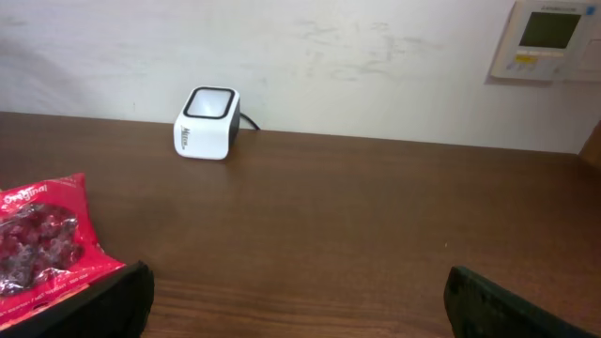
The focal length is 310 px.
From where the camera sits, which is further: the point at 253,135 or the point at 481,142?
the point at 481,142

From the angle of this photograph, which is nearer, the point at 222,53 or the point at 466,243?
the point at 466,243

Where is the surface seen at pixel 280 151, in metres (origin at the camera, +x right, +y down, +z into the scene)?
(-0.031, -0.029, 0.551)

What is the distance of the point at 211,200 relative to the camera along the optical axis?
0.410m

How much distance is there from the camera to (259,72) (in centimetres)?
58.9

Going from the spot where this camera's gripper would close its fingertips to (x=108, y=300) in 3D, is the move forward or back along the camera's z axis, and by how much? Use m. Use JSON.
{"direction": "back", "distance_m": 0.021}

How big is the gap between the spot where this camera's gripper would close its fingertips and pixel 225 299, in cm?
21.3

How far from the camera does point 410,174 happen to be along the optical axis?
20.03 inches

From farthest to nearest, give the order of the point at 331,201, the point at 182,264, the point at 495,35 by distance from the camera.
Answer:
1. the point at 495,35
2. the point at 331,201
3. the point at 182,264

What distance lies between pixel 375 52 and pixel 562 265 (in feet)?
1.394

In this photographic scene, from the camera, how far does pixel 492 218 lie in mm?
416

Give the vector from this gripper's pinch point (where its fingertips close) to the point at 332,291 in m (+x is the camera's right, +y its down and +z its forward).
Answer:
(0.034, 0.084, 0.199)

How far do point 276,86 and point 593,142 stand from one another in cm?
66.0

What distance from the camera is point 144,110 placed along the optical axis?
2.080 ft

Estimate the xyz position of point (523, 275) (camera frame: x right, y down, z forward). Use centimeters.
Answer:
(24.6, 11.7, 32.8)

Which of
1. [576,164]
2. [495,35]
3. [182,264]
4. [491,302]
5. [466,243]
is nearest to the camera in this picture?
[491,302]

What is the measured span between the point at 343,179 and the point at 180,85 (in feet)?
1.237

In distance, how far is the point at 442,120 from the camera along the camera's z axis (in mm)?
628

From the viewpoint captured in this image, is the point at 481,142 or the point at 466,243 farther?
the point at 481,142

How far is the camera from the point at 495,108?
0.611m

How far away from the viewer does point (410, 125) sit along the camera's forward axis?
63.4 centimetres

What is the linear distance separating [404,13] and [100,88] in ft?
1.981

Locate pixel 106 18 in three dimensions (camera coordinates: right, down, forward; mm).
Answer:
(-348, -273, 549)

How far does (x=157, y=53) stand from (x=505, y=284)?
64.7 cm

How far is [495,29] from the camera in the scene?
54.1 centimetres

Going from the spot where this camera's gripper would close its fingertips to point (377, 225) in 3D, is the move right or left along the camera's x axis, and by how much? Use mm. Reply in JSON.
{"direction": "right", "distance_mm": 100}

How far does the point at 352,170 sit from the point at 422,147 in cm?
19.1
